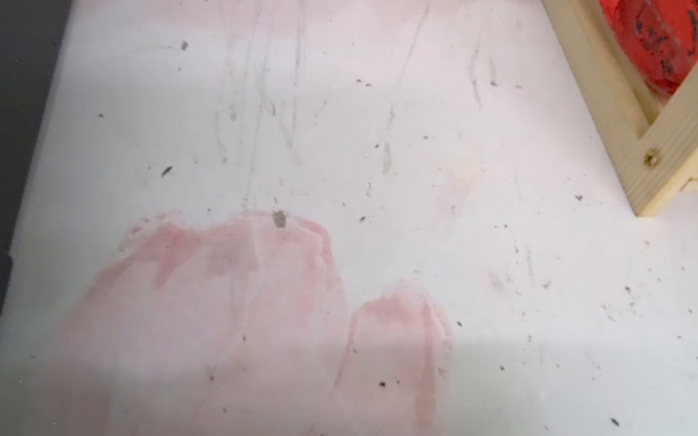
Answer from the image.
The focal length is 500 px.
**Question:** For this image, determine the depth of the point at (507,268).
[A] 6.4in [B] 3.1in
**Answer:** [A]

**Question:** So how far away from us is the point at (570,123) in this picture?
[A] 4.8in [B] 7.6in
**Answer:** [B]

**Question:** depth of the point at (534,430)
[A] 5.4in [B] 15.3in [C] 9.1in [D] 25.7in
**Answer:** [A]

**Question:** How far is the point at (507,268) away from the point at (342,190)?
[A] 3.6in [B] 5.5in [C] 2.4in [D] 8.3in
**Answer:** [C]

